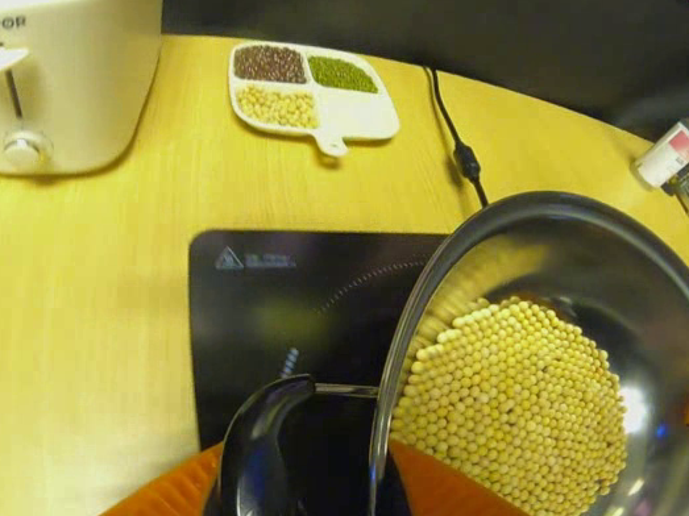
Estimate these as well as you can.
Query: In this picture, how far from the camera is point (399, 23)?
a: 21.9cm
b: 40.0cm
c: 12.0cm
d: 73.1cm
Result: b
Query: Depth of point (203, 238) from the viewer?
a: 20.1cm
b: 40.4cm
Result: a
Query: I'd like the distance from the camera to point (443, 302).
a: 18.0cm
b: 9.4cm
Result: a
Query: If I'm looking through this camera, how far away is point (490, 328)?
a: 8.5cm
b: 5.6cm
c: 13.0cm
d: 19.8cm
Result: d
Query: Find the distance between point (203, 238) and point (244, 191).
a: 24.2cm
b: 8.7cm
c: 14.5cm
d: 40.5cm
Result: b
